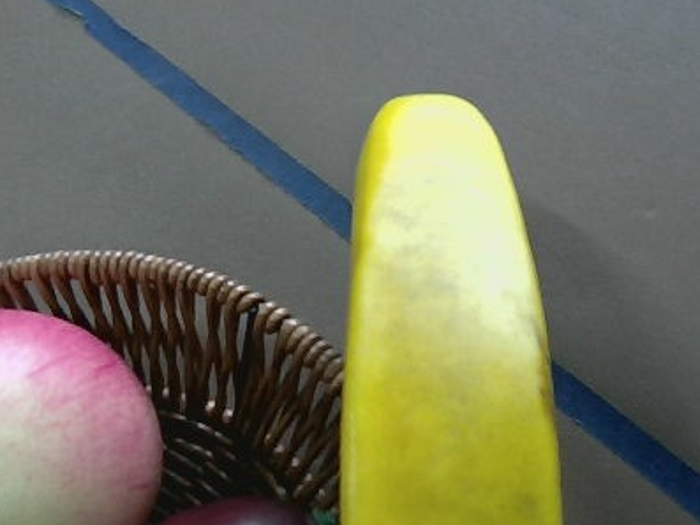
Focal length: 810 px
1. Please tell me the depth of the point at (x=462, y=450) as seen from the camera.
12.2 centimeters
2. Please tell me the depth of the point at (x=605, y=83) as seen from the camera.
25.4 centimeters
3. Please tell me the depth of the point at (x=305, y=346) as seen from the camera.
21.2 centimeters
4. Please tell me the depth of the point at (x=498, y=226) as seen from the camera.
14.8 centimeters
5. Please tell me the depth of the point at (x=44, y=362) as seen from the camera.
19.4 centimeters
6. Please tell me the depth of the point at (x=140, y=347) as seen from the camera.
24.6 centimeters
